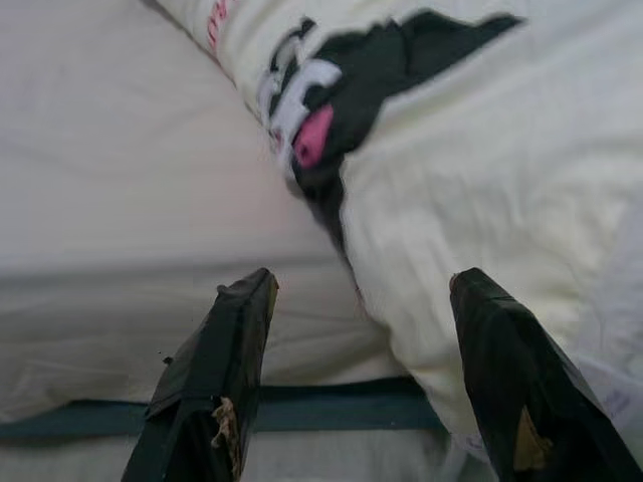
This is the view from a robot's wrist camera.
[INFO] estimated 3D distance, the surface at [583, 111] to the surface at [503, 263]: 2.6 in.
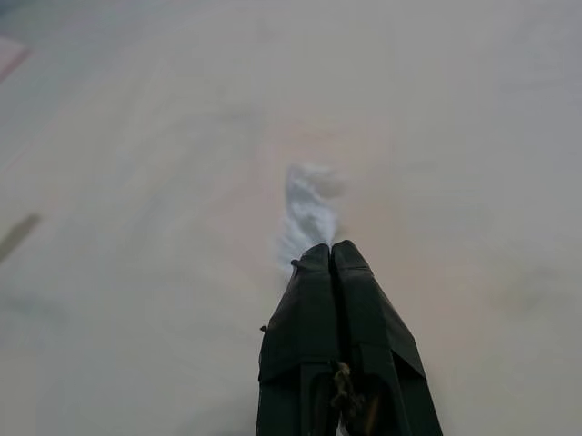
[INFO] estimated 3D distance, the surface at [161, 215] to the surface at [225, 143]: 2.8 in.
